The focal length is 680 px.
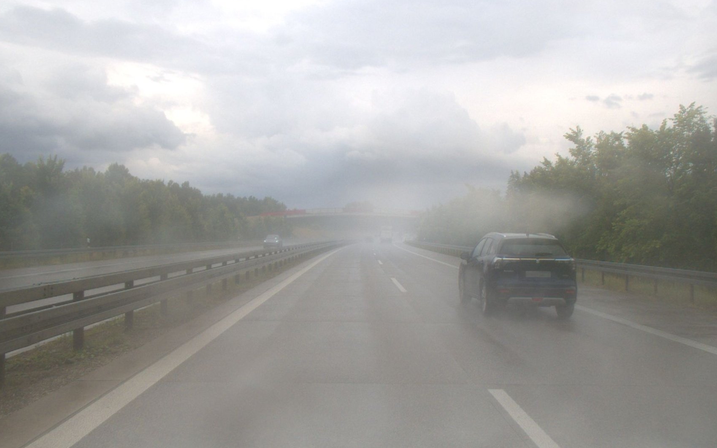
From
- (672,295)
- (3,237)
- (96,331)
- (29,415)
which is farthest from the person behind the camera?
(3,237)

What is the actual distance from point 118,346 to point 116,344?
0.16ft

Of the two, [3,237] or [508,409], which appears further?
[3,237]

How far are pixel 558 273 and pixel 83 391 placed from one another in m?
7.47

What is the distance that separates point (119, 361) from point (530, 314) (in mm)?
6306

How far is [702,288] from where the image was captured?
58.1 ft

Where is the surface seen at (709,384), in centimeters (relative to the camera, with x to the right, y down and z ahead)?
(374, 163, 720)

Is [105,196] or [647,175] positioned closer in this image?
[647,175]

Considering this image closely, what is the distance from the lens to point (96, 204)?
167 feet

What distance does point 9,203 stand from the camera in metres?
37.6

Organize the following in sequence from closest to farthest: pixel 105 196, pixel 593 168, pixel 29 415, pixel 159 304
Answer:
1. pixel 29 415
2. pixel 159 304
3. pixel 593 168
4. pixel 105 196

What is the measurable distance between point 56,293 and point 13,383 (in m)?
1.31

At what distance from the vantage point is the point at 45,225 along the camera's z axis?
4297 centimetres

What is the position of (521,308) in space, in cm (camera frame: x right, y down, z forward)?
(263, 129, 1093)

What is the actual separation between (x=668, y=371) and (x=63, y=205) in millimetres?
42691

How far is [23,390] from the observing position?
6685 millimetres

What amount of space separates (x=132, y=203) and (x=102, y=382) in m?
53.0

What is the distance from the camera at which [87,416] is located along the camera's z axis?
18.7 ft

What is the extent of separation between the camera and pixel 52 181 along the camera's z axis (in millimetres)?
43652

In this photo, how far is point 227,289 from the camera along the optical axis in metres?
18.8

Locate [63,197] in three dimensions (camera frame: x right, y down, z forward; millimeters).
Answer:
(-18745, -1601, 43556)

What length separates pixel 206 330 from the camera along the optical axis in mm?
10612

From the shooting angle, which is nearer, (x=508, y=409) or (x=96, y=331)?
(x=508, y=409)
